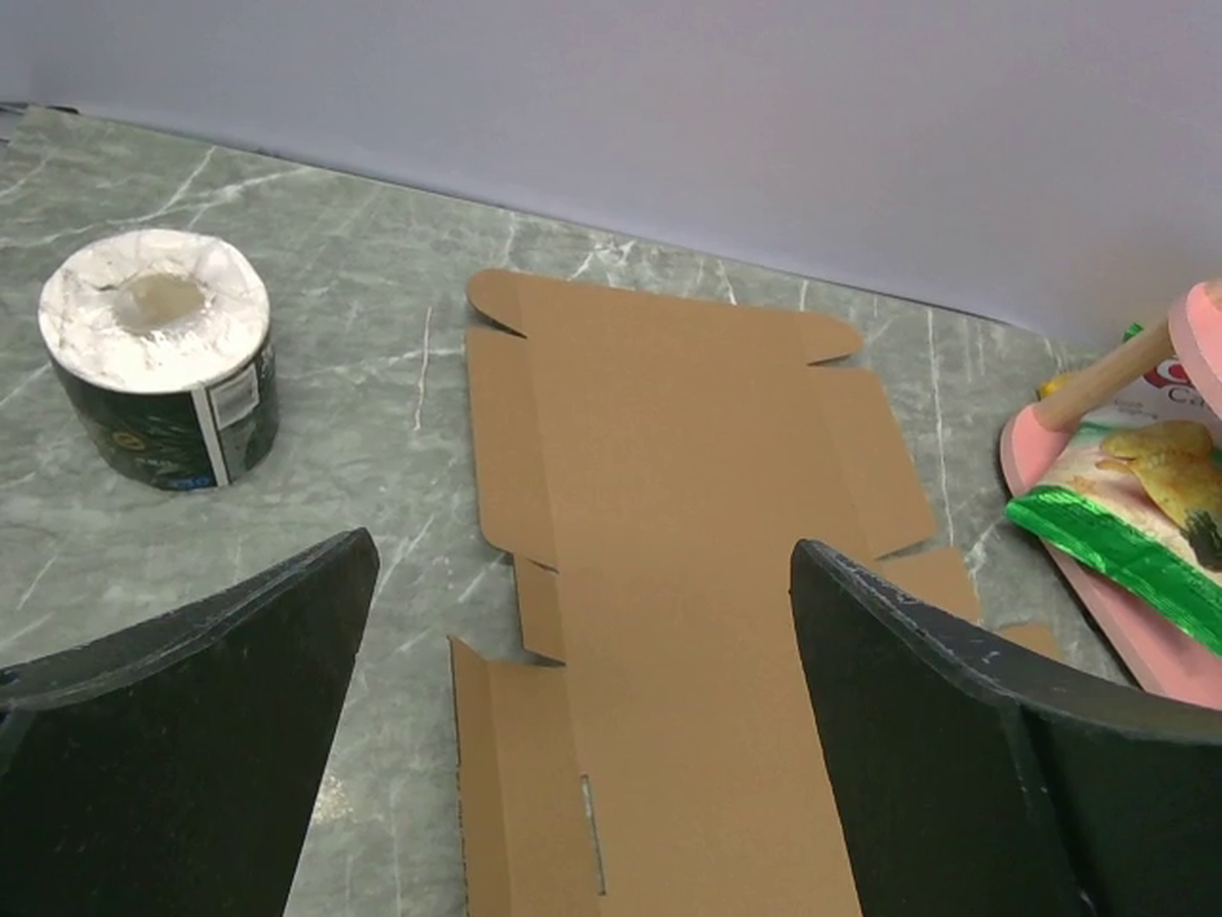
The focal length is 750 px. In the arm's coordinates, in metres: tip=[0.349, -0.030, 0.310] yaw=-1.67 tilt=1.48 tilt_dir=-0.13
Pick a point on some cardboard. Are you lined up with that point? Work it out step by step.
Cardboard: at (663, 438)
Going straight down, the gripper lands at: (400, 799)
Offset right in the picture ~ 0.149 m
Offset up in the picture ~ 0.258 m
Picture right, in the arm's axes = (cos(yaw), sin(yaw)) = (cos(-1.67), sin(-1.67)) = (-0.099, -0.995)
Picture up, in the arm's axes = (-sin(yaw), cos(yaw)) = (0.995, -0.099)
Move = offset right * picture right + offset up * picture up = 0.149 * (-0.099, -0.995) + 0.258 * (0.995, -0.099) = (0.242, -0.174) m
New position = tip + move = (0.349, -0.030) + (0.242, -0.174) = (0.591, -0.204) m
Distance to move = sqrt(0.242**2 + (-0.174)**2) = 0.298 m
Lined up (within 0.02 m)? 0.298 >= 0.02, so no
